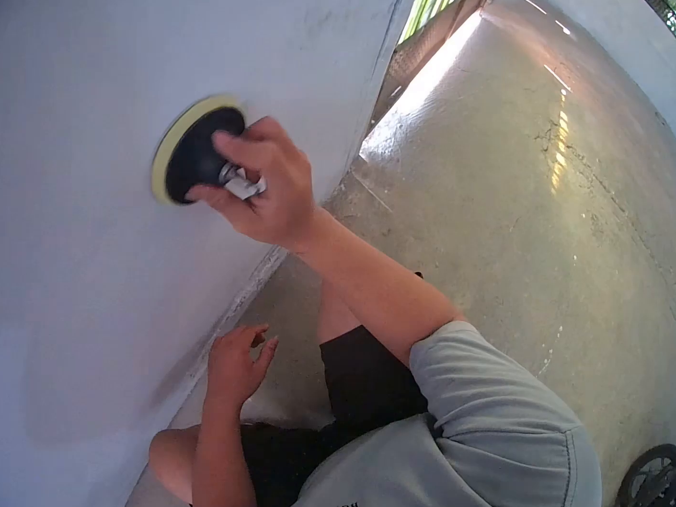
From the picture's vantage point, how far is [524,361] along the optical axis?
815mm

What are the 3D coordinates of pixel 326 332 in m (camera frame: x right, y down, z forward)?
(-0.017, 0.117, 0.430)

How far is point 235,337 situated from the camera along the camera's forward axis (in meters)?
0.405

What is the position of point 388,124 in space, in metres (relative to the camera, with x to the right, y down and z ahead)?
(0.173, -0.446, 0.945)

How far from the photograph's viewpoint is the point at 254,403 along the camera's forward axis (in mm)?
696

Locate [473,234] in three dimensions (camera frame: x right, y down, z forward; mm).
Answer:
(429, -60, 873)

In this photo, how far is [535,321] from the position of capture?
83.4cm

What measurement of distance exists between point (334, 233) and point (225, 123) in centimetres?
15.1

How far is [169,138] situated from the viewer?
15.7cm

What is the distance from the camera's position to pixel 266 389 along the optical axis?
705mm

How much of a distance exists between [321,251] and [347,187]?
0.602 m

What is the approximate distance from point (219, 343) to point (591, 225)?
1.458 meters

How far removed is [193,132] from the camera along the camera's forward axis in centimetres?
17.4

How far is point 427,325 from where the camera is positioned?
1.073ft

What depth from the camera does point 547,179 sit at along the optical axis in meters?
0.974
